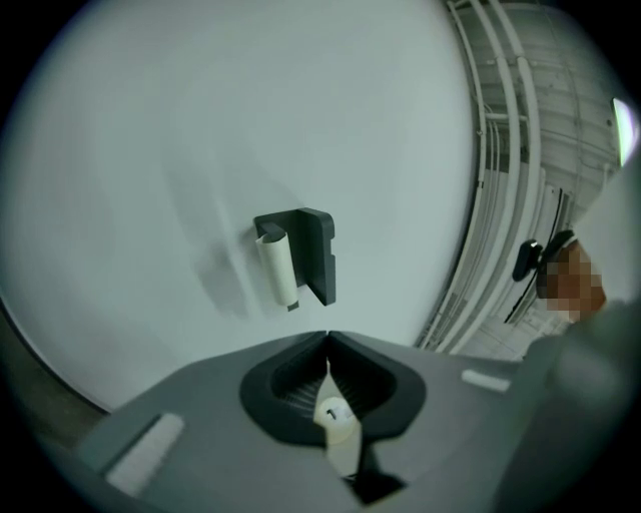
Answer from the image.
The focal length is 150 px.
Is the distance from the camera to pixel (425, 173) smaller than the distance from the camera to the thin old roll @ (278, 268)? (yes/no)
No.
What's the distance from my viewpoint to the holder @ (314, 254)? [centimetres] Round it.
Roughly 25 centimetres.
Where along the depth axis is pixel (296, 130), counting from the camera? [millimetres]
It's 203 millimetres away.
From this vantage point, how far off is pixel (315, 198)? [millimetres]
Maybe 261 millimetres.
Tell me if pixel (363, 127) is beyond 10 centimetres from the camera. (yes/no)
Yes.
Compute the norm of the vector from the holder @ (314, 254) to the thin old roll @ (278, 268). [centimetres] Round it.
roughly 8 centimetres
